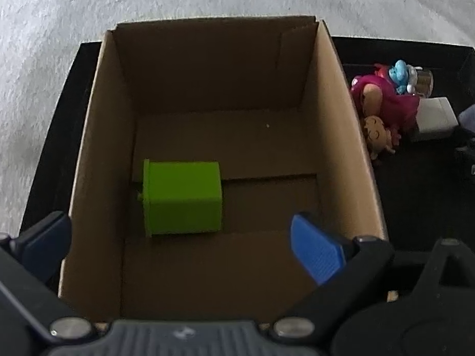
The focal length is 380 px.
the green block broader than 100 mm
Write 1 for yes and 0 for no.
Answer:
0
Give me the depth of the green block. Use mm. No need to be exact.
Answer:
232 mm
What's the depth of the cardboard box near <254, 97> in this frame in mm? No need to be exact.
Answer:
308 mm
